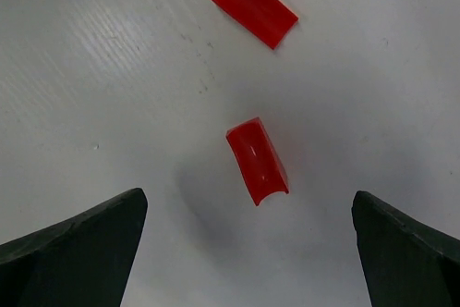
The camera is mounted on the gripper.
Q1. Camera-to-small red curved lego range, in inches? Tell me briefly.
A1. Close to 6.3in.

Q2. Tell me how wide the small red curved lego is. Measure in inches. Answer in a sentence.
A2. That'd be about 0.7in.

Q3. I'm curious how long the small red curved lego is. Measure in inches. Answer in a sentence.
A3. I make the small red curved lego about 1.3in.

